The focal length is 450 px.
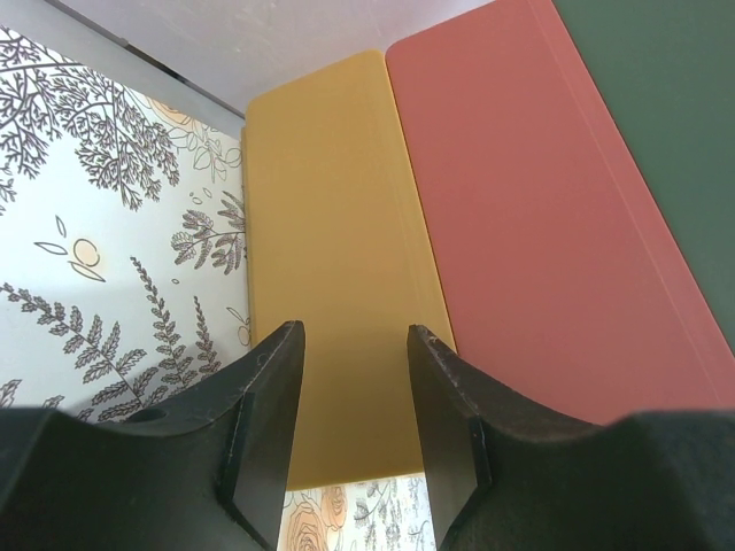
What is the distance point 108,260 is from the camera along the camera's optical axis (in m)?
0.118

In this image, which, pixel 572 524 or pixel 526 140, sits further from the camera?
pixel 526 140

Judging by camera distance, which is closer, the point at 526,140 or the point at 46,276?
the point at 46,276

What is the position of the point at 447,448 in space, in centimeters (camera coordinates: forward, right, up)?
(8.7, 1.7, -3.3)

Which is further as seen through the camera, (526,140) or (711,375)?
(526,140)

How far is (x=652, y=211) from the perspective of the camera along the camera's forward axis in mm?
145

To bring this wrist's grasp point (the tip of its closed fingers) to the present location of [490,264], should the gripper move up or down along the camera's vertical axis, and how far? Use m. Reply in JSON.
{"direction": "up", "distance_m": 0.023}

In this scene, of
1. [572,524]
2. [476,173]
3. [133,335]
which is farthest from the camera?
[476,173]

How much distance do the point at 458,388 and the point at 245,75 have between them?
0.674 feet

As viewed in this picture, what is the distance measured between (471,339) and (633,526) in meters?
0.123

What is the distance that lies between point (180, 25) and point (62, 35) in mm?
59

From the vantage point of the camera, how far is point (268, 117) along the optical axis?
0.698 feet

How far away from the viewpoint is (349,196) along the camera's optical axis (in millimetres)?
186

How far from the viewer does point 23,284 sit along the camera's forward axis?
0.094 metres

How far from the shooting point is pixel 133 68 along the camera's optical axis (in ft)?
0.548

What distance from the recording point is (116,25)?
16.2 centimetres

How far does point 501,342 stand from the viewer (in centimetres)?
15.3

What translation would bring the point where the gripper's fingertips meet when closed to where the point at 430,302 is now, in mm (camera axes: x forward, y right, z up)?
(18, 28, 10)

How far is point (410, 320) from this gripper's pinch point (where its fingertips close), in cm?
2.7

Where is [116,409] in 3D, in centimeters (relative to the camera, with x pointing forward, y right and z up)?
(10.8, -5.8, -3.1)

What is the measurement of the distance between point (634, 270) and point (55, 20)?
0.192 meters

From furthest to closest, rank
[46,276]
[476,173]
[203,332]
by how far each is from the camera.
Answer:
[476,173]
[203,332]
[46,276]

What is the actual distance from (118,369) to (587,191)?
0.512 feet

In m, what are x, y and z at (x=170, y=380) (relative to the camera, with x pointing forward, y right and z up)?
(0.129, -0.054, -0.029)

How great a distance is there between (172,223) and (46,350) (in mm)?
65

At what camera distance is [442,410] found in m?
0.091

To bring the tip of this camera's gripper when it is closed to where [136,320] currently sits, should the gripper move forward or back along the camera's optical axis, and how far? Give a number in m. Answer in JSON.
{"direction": "back", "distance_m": 0.027}
